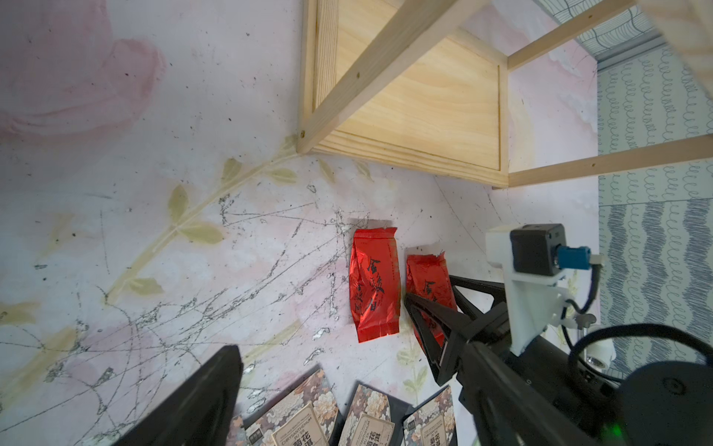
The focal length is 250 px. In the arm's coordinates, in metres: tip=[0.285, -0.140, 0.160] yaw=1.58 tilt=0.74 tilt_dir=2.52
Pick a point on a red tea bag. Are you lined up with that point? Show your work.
Red tea bag: pixel (374, 277)
Going straight down, the gripper lands at: (274, 296)
Error right in the image ≈ 0.089 m
Error up in the image ≈ 0.012 m
Image right, in the arm's axes = (cos(yaw), sin(yaw)) = (cos(1.58), sin(1.58)) = (-0.009, 1.000)
Image up, in the arm's axes = (-sin(yaw), cos(yaw)) = (-1.000, -0.009)
Move = error right × image right + error up × image up = 0.089 × (-0.009, 1.000) + 0.012 × (-1.000, -0.009) = (-0.013, 0.089) m
Target = tip + move = (0.285, -0.140) + (-0.013, 0.089) = (0.272, -0.051) m
Distance to move = √((-0.013)² + 0.089²) = 0.090 m
Lined up (within 0.02 m)? 0.090 ≥ 0.02, so no
